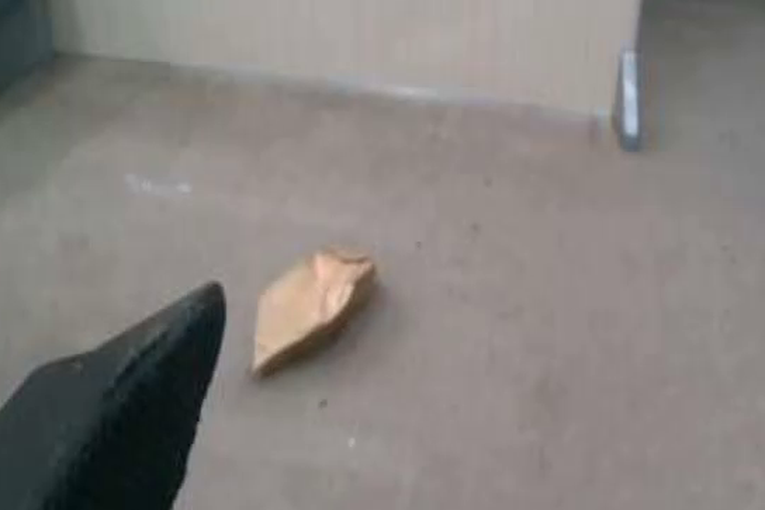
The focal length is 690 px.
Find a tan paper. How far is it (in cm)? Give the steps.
Position in the image: (315, 299)
Endpoints: (255, 349), (369, 257)
Size in pixels = √((369 − 255)² + (349 − 257)²) = 146 px
True size ≈ 16.1 cm
Distance from the camera = focal length × true size / size in pixels = 690 × 16.1 / 146 = 76.1 cm
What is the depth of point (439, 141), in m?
1.28
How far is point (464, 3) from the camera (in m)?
1.41
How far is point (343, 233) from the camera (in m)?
1.01
